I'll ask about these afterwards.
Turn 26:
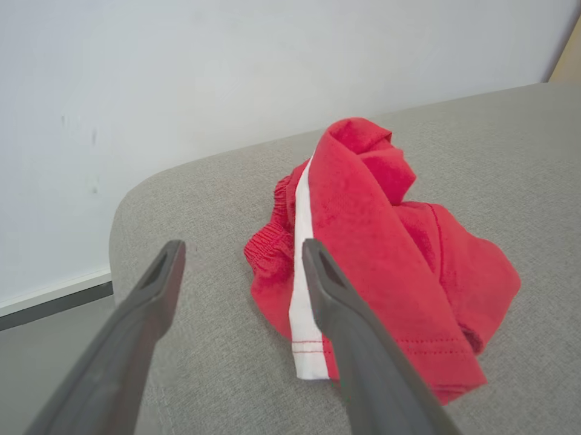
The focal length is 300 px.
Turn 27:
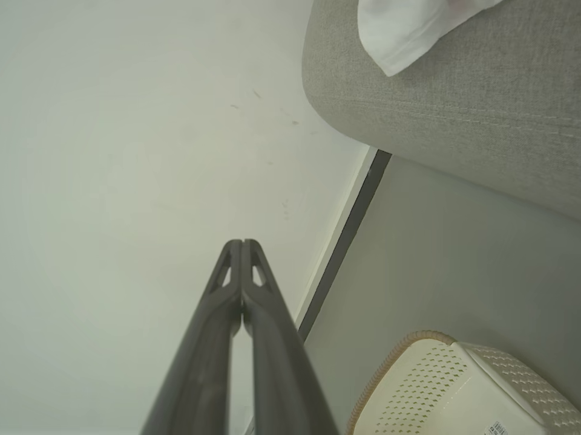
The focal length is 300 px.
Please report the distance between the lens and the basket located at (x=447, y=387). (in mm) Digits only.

466

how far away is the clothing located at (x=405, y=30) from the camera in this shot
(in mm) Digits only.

183

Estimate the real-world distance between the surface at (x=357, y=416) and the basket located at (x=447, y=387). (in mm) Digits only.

147

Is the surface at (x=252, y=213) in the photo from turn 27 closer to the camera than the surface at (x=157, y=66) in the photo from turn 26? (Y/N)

N

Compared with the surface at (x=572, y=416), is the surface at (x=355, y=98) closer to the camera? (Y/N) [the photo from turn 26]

N

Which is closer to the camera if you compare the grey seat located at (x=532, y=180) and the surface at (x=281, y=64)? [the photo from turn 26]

grey seat located at (x=532, y=180)

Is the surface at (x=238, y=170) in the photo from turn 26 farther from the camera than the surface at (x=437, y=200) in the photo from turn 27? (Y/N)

N

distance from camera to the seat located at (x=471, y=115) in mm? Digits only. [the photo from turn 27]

198

